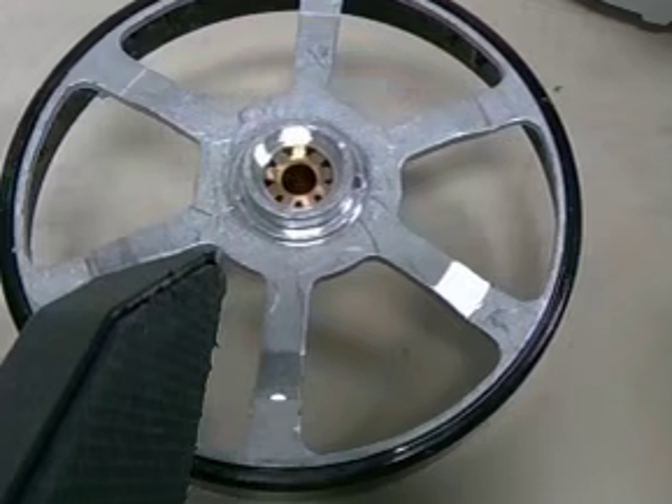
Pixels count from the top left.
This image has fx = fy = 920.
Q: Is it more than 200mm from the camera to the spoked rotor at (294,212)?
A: No.
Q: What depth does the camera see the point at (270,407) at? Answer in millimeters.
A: Around 121mm.
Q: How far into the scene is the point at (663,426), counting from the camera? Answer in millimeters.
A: Around 131mm.
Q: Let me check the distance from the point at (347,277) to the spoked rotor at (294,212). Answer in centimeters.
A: Roughly 2.7cm in a straight line.
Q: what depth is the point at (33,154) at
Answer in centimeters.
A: Maybe 13.3cm.
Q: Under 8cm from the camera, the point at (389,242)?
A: No.
